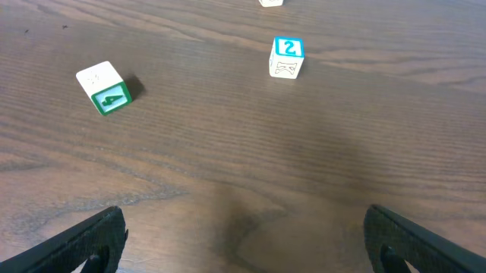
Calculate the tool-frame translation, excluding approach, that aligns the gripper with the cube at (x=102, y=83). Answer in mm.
Move 118 mm left and 25 mm up.
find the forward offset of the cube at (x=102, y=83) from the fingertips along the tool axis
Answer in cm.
Approximately 13.4 cm.
